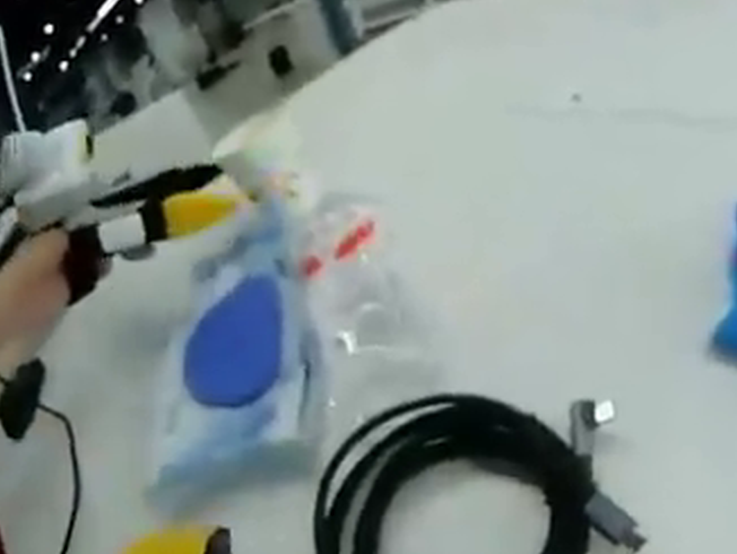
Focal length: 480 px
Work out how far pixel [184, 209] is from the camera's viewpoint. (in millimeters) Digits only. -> 301
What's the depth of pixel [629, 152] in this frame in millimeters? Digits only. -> 285
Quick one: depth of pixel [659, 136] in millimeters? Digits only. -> 286
